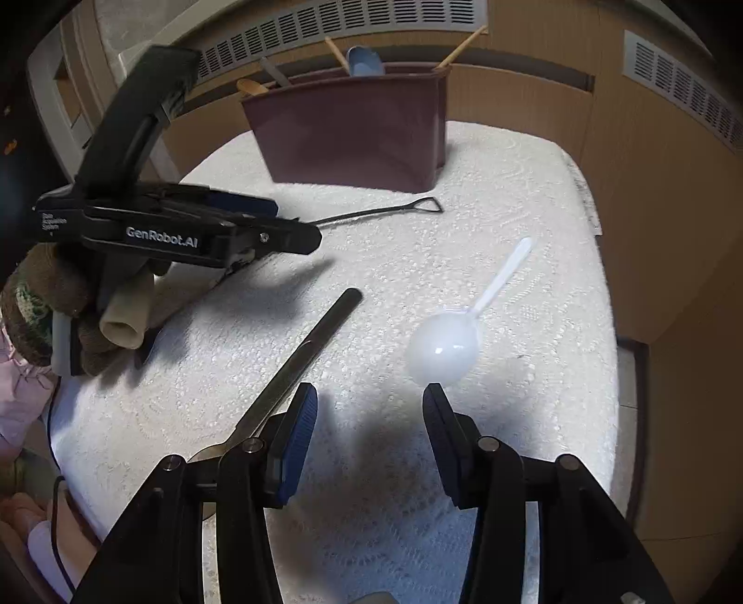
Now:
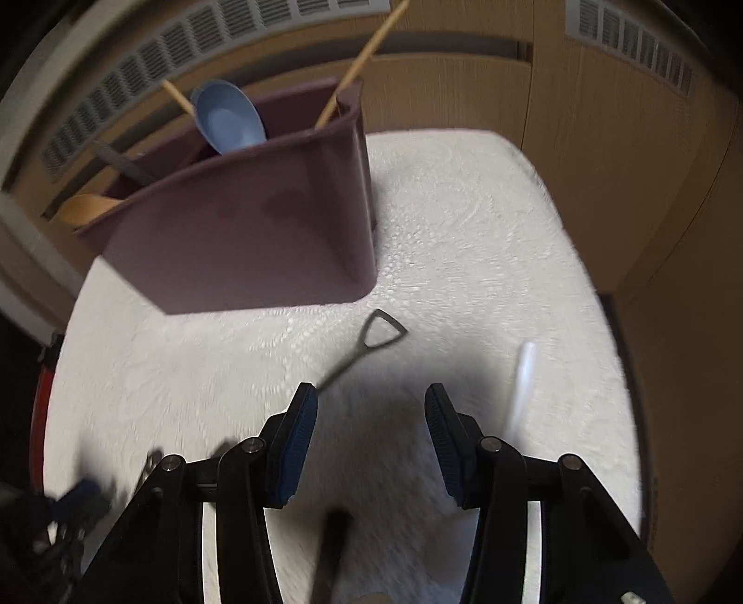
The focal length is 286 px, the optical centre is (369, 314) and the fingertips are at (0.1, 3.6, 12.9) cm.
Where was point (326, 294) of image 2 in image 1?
[396, 186]
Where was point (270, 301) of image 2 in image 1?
[356, 184]
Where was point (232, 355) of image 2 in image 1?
[320, 204]
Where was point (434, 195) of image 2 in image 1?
[490, 160]
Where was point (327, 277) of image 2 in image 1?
[399, 176]
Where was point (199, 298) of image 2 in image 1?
[305, 173]
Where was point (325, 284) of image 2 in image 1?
[397, 180]
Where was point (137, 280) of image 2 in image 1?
[266, 151]
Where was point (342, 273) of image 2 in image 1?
[411, 176]
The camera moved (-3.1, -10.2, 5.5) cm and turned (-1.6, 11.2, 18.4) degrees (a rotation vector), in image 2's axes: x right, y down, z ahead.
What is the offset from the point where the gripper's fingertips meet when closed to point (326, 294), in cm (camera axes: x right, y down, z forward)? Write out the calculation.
Same point in image 1: (396, 186)
Lens distortion: too large to triangulate
Depth ≈ 16.2 cm
Right of the camera = (x − centre x) × depth ÷ focal length = (326 − 369) × 16.2 ÷ 286 = -2.4 cm
Down from the camera = (y − centre y) × depth ÷ focal length = (294 − 314) × 16.2 ÷ 286 = -1.1 cm
From the fingertips = (right, down, depth) − fingertips = (-2.4, -1.1, 16.2) − (0.1, 3.6, 12.9) = (-2.5, -4.7, 3.3) cm
Between the fingers? no
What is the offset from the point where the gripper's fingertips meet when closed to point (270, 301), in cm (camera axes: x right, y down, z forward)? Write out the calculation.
Same point in image 1: (356, 184)
Lens distortion: too large to triangulate
Depth ≈ 16.7 cm
Right of the camera ≈ -6.0 cm
Down from the camera ≈ -0.8 cm
From the fingertips = (right, down, depth) − fingertips = (-6.0, -0.8, 16.7) − (0.1, 3.6, 12.9) = (-6.1, -4.4, 3.8) cm
Between the fingers? no
